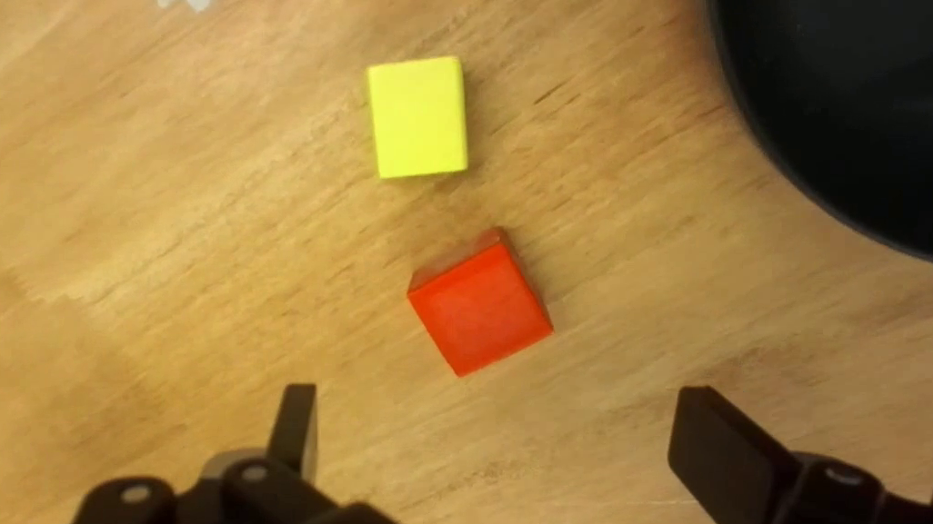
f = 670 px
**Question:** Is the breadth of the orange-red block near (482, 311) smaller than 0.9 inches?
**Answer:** no

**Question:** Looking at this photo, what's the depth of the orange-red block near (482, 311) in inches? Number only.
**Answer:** 8.7

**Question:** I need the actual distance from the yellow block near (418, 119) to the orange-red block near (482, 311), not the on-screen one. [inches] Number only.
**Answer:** 2.6

